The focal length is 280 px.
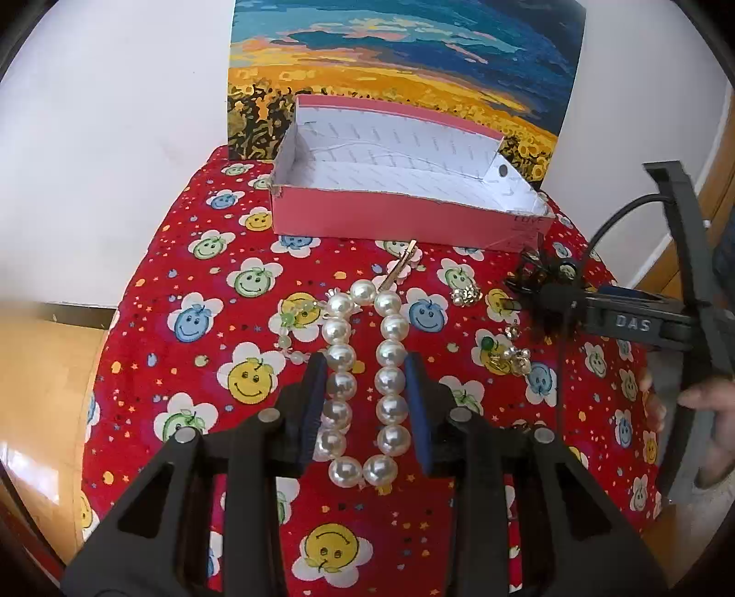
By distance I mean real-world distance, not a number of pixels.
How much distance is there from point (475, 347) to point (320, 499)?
140 mm

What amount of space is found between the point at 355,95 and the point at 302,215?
0.198 metres

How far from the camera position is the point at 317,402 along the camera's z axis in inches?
3.64

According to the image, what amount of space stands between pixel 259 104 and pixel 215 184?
0.380 ft

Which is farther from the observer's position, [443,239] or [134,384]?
[443,239]

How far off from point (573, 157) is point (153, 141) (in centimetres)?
75.1

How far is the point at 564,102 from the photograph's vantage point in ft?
0.918

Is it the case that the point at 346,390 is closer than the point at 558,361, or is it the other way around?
the point at 346,390

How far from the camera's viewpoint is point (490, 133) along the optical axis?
0.986 feet

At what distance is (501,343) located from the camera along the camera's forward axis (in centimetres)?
18.9

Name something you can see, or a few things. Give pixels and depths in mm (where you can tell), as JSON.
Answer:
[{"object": "sunflower painting", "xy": [395, 60], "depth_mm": 252}, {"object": "red smiley cloth", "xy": [184, 257], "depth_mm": 193}, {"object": "pale green bead bracelet", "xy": [290, 331]}, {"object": "white pearl bracelet", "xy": [365, 374]}, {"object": "gold hair pin", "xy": [400, 267], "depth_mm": 210}, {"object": "open pink box", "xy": [395, 211], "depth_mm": 213}]

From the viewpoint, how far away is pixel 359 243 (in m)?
0.234

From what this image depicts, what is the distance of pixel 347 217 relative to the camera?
216 millimetres

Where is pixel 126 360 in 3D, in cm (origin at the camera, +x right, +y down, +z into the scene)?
(-15.6, 4.4, 13.2)

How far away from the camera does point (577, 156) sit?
0.385m

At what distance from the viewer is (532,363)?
18.0 centimetres

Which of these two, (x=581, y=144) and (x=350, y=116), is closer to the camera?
(x=350, y=116)

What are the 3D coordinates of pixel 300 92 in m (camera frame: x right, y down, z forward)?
(-0.076, -0.242, 0.270)
